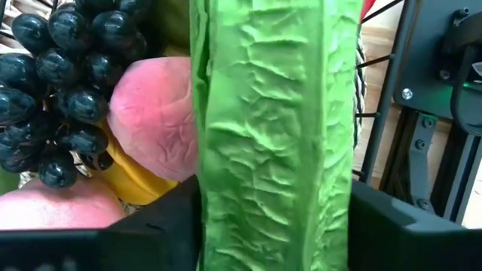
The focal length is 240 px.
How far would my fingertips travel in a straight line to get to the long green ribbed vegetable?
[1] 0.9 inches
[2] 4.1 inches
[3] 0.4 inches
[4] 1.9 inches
4
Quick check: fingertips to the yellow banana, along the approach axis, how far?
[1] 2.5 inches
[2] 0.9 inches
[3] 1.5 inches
3
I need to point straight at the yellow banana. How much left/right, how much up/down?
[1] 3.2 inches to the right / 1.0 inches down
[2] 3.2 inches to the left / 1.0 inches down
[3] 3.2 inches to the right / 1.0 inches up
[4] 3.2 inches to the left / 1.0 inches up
2
